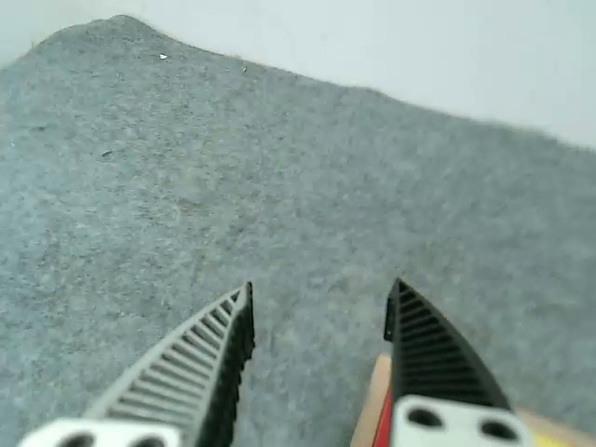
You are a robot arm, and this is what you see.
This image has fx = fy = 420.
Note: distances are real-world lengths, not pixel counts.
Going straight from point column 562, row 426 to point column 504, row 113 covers 32.0 centimetres.
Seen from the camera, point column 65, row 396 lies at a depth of 22.4 centimetres.
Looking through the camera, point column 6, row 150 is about 34.2 centimetres away.
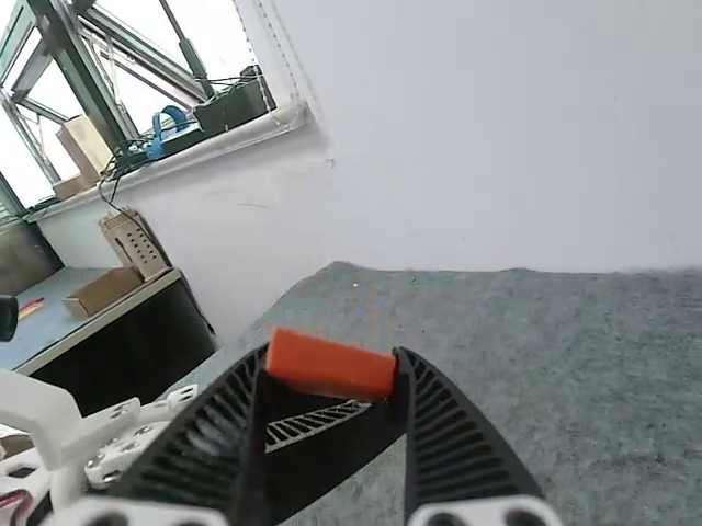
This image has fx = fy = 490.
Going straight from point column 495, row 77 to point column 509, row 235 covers 18.3 centimetres.
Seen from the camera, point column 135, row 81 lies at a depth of 116.8 centimetres.
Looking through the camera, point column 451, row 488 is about 8.3 centimetres away.
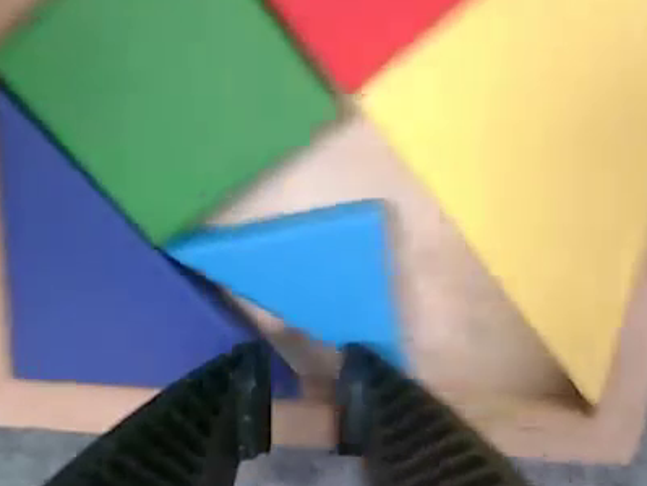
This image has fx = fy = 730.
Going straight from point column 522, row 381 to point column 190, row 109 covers 7.6 centimetres.
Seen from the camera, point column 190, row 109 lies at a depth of 10.9 centimetres.
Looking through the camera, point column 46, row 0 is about 10.4 centimetres away.
